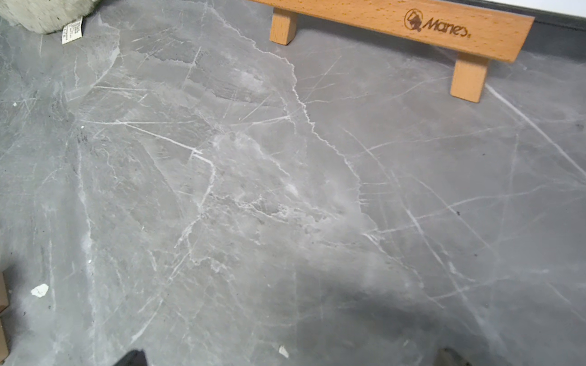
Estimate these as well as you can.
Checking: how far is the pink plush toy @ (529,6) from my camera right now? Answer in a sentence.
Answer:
This image doesn't seem to have a pink plush toy in it.
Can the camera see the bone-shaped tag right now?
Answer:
nope
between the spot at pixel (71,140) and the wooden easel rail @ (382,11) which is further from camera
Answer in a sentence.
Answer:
Between the spot at pixel (71,140) and the wooden easel rail @ (382,11), the one lying at greater depth is the spot at pixel (71,140).
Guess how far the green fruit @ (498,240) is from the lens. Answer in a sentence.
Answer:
I can't tell, because I don't see any green fruit.
